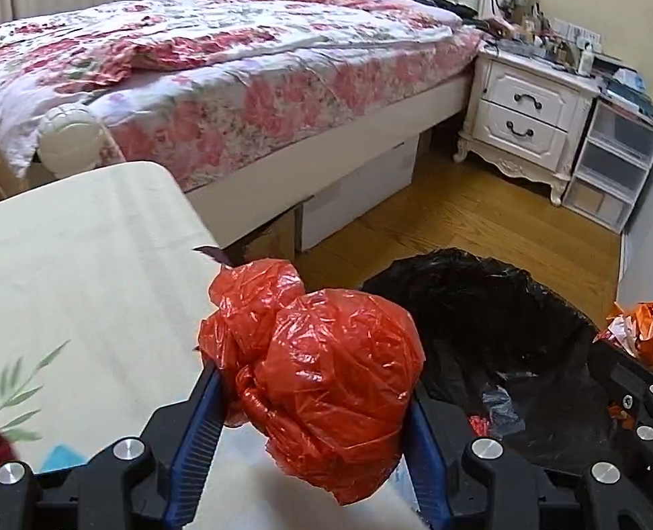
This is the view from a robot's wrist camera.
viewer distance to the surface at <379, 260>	4.1 feet
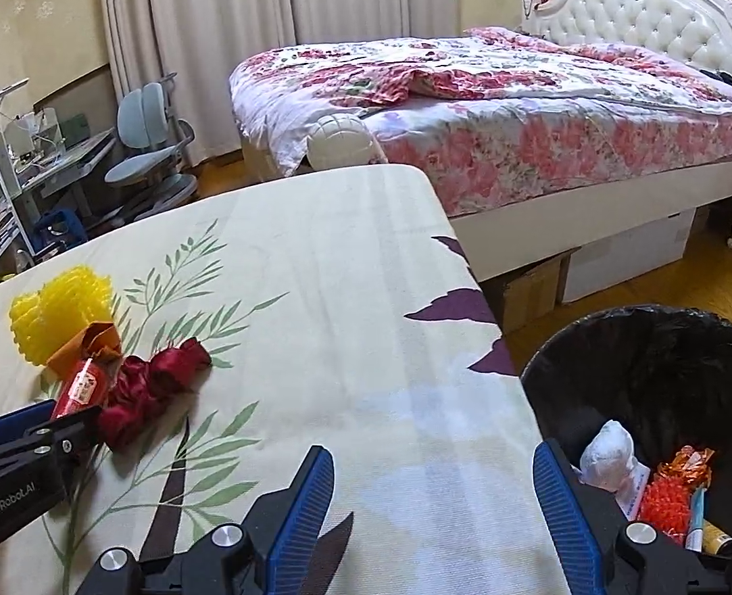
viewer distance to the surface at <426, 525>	0.4 feet
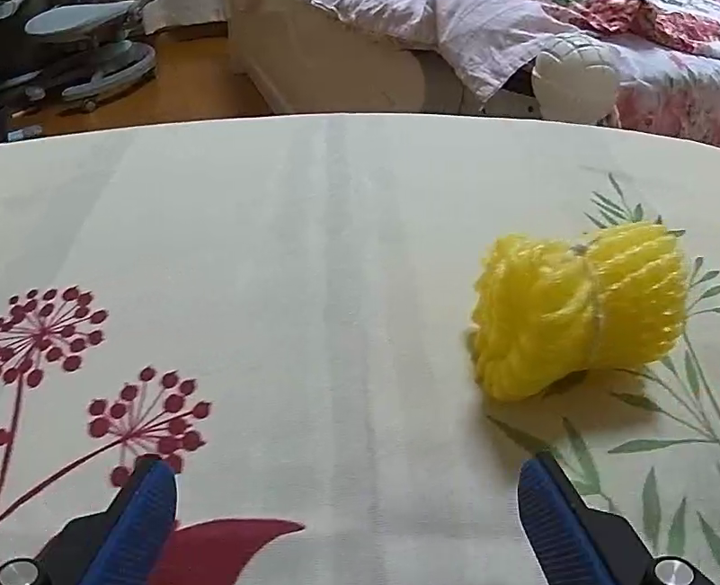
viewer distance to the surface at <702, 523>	0.4 feet
